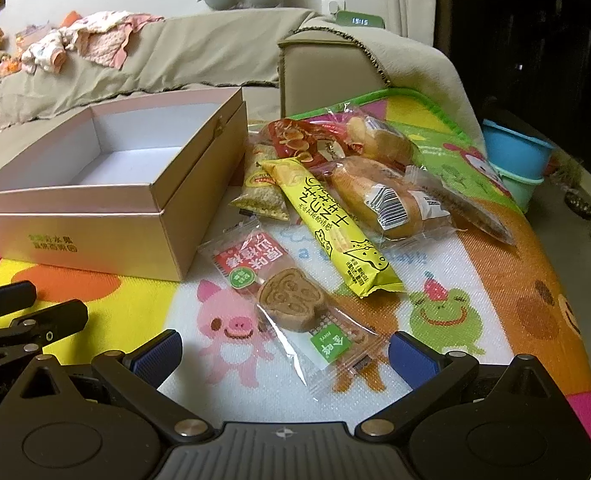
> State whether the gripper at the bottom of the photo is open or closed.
The gripper is open.
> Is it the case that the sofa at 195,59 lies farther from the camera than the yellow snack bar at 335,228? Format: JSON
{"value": true}
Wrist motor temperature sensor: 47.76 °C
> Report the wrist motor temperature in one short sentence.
The wrist motor temperature is 47.76 °C.
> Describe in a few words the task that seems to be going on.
Packing snacks into a box
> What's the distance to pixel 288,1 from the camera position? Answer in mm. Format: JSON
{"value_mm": 946}
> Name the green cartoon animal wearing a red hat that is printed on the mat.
A frog
